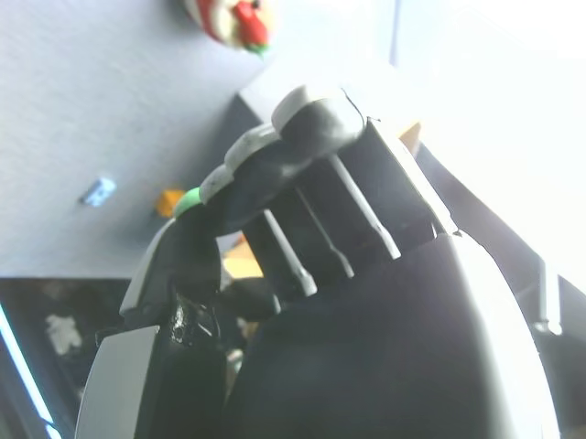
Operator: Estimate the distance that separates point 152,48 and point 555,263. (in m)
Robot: 0.741
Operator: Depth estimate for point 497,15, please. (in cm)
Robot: 34.8
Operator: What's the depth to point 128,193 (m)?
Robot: 0.357
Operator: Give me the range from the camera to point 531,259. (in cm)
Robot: 60.7
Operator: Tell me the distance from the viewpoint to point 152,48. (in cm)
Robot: 24.9
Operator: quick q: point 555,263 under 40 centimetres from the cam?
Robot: Nope
